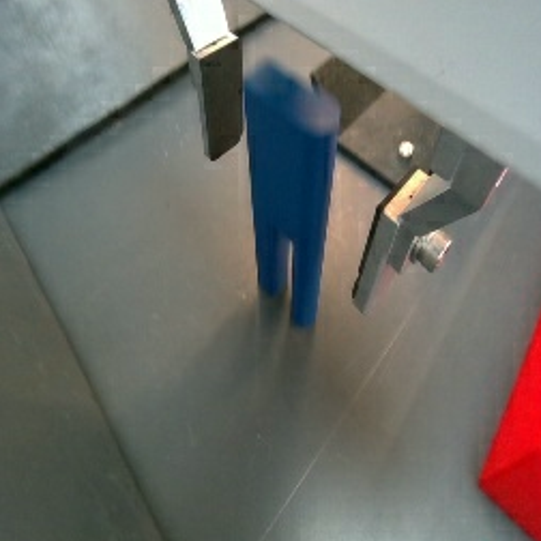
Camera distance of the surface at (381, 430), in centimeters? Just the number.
16.6
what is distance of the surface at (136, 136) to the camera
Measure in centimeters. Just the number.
27.4
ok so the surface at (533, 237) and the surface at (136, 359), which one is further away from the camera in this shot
surface at (533, 237)
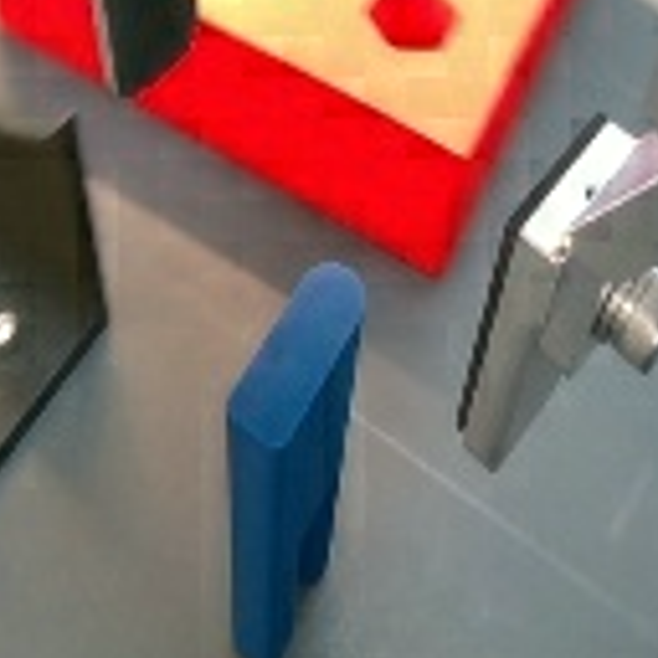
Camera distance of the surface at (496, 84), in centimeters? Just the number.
29.6
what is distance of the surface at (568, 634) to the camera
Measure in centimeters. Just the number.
25.4
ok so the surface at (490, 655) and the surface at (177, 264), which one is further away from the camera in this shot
surface at (177, 264)
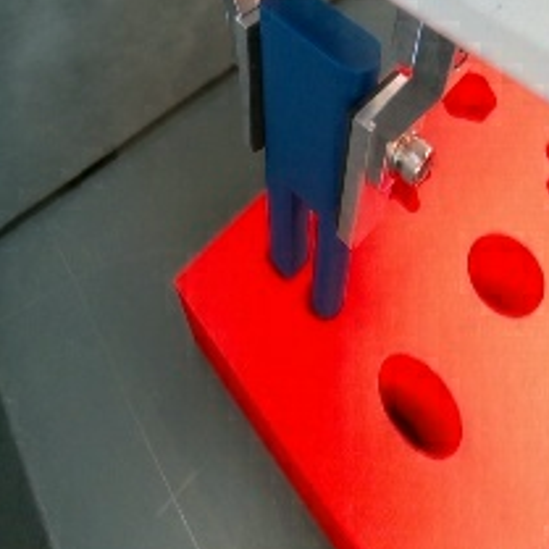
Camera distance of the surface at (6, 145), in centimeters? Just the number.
26.7
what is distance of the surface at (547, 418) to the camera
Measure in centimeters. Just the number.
16.6
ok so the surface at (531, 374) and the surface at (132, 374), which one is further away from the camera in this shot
surface at (132, 374)
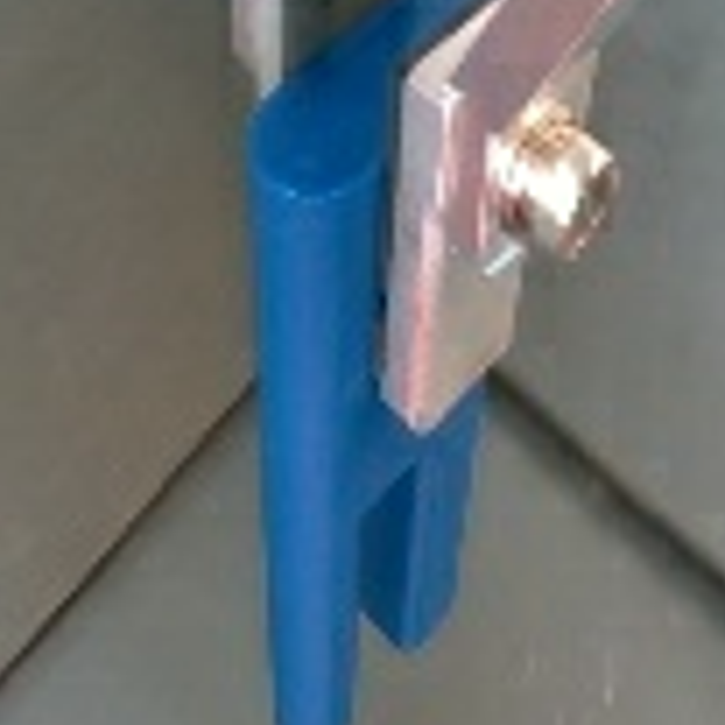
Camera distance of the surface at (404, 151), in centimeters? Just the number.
12.5
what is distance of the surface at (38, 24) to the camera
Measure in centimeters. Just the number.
31.0
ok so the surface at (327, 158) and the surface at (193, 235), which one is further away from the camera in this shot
surface at (193, 235)
